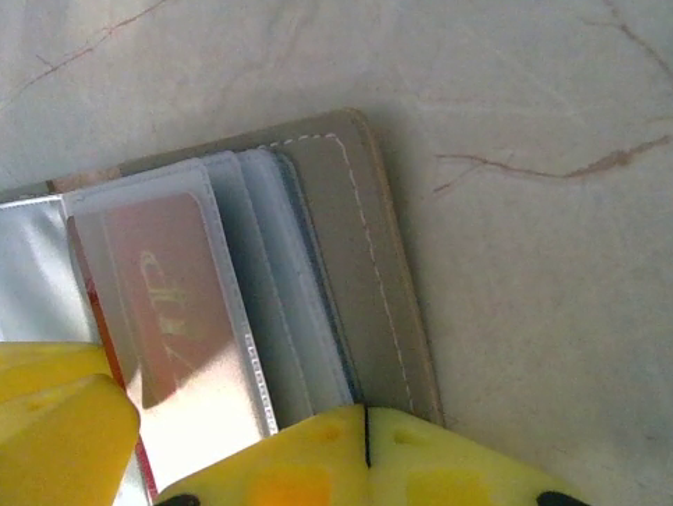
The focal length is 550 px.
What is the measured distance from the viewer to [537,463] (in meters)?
0.081

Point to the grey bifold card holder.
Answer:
(353, 255)

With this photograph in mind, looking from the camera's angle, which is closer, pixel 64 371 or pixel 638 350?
pixel 638 350

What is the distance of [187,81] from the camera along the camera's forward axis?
10.5 cm

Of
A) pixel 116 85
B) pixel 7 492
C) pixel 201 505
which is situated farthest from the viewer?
pixel 116 85

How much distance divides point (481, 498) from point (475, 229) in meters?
0.035

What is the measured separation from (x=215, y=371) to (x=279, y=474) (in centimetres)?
4.1

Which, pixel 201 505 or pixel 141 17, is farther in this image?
pixel 141 17

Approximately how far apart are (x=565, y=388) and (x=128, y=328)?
0.302ft

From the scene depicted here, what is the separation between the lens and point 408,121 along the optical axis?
0.258ft

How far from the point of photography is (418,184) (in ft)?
0.264

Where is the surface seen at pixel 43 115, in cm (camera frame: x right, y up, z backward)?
(-7.4, 3.5, -14.0)

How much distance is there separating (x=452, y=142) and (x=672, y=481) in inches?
2.09

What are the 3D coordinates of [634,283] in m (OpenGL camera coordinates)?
(0.037, -0.004, -0.066)

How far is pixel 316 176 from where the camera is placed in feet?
0.283

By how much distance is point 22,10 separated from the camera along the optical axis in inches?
5.22

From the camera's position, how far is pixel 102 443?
4.37 inches

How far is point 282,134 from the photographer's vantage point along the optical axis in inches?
3.58
